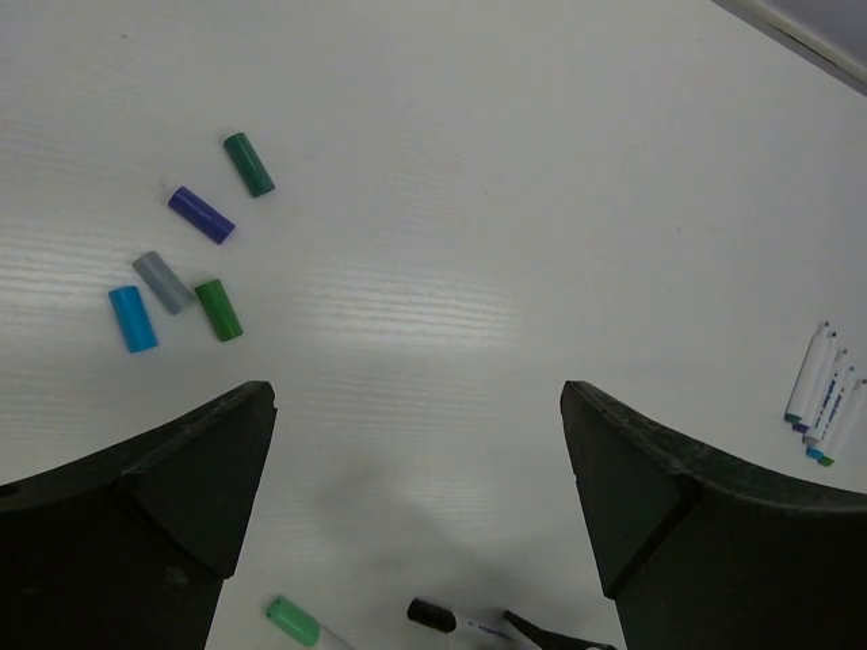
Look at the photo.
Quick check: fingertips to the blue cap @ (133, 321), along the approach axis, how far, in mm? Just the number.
74
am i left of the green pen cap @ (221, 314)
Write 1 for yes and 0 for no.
0
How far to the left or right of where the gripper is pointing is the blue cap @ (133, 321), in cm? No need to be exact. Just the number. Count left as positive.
+13
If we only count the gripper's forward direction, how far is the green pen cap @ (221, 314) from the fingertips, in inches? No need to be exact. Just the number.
3
